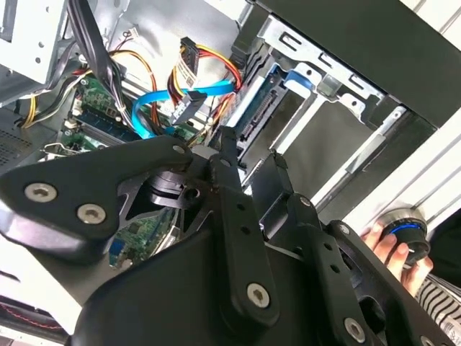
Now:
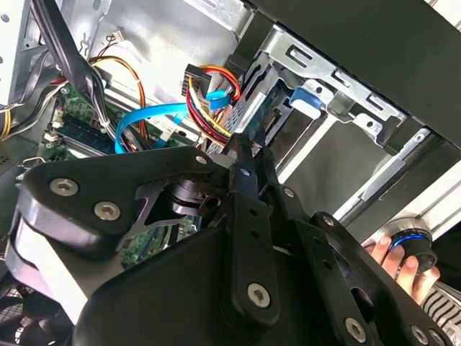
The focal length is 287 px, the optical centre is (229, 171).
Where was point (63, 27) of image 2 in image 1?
[91, 19]
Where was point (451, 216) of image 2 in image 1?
[446, 207]
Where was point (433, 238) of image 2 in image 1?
[429, 230]
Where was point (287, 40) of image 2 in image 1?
[280, 27]
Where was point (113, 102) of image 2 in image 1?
[128, 94]
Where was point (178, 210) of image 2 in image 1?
moved
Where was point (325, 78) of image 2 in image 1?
[313, 61]
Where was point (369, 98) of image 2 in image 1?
[351, 78]
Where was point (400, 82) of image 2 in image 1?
[376, 64]
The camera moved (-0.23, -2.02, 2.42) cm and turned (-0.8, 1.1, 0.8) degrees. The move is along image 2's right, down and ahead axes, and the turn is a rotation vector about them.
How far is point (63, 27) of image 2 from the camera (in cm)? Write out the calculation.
Same point in image 1: (91, 19)
Lens distortion: small
Without the rotation = (91, 19) rotated by (0.8, -1.1, -0.8) degrees = (81, 14)
Shift in x = 81 - 63 = 18 px
Pixels from centre = 81 - 229 = -148 px
Depth = (focal length × move right - pixels from centre × move ahead) / shift = (287 × (-0.23) - (-148) × 2.42) / 18 = (-66.01 - (-358.16)) / 18 = 292.15 / 18 = 16.2 cm
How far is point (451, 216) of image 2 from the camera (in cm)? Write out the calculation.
Same point in image 1: (446, 207)
Lens distortion: small
Without the rotation = (446, 207) rotated by (0.8, -1.1, -0.8) degrees = (438, 200)
Shift in y = 200 - 216 = -16 px
Pixels from centre = 200 - 171 = 29 px
Depth = (focal length × move down - pixels from centre × move ahead) / shift = (287 × (-2.02) - 29 × 2.42) / (-16) = (-579.74 - 70.18) / (-16) = -649.92 / (-16) = 40.6 cm
